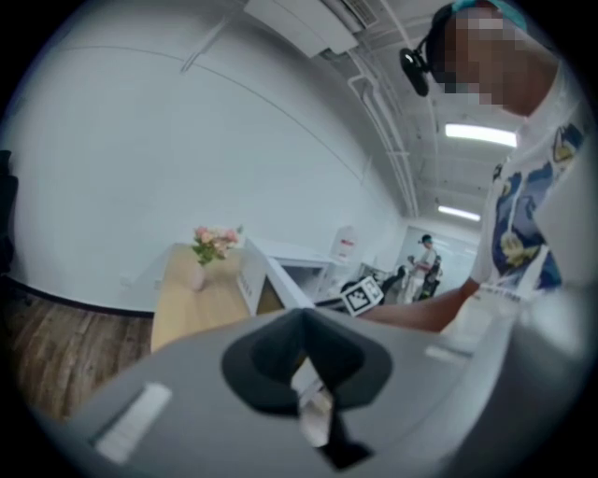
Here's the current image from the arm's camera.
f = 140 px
1. Report the depth value at the surface at <183, 250>. I need it in metres. Reply in plain English.
Looking through the camera, the surface at <183, 250> is about 0.77 m away.
2. Which object lies further away from the lens, the surface at <310, 261> or the surface at <314, 300>? Reply in plain English.
Comparing the surface at <310, 261> with the surface at <314, 300>, the object at greater depth is the surface at <314, 300>.
3. Is the surface at <277, 171> nearer to the camera than the surface at <377, 145>, or the other way round? Reply in plain English.
Between the surface at <377, 145> and the surface at <277, 171>, the one that comes first in depth is the surface at <277, 171>.
